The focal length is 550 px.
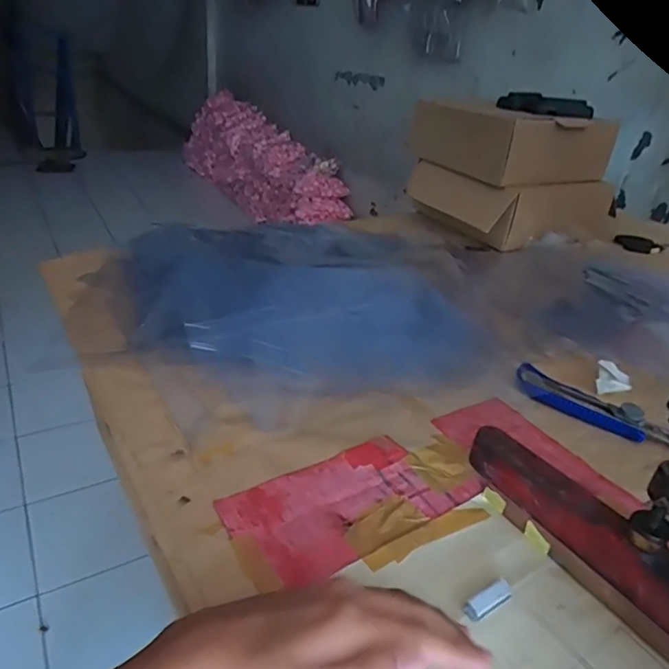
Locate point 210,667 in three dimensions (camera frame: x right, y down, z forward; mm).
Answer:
(-62, 166, 275)

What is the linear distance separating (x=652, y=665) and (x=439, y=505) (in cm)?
16.0

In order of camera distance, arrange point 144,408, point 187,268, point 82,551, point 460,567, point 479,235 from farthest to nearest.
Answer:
1. point 82,551
2. point 479,235
3. point 187,268
4. point 144,408
5. point 460,567

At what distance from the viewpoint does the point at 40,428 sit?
164.7cm

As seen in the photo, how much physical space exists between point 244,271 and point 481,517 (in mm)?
387

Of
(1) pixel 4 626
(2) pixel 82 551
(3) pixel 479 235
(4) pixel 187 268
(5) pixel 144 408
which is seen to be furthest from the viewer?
(2) pixel 82 551

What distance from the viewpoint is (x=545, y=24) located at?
1.74 m

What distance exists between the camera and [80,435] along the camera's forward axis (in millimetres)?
1617

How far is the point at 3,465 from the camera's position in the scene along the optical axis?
5.093 feet

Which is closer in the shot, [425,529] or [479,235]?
[425,529]

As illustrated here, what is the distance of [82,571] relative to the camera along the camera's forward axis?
1292 mm

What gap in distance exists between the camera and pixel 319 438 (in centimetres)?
48.0

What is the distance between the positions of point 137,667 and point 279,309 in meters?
0.38

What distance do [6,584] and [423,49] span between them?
2136mm

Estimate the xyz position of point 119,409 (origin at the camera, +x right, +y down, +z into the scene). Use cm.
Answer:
(-18.4, 6.4, 47.2)

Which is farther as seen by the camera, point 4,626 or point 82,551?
point 82,551

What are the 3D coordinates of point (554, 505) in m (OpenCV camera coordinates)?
(0.147, 0.114, 0.369)

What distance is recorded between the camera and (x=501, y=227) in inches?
34.74

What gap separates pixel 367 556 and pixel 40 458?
4.870 feet

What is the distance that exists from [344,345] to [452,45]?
69.73 inches

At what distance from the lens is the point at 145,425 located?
462 millimetres

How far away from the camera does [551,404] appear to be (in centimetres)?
54.8

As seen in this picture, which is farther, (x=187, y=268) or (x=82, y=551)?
(x=82, y=551)
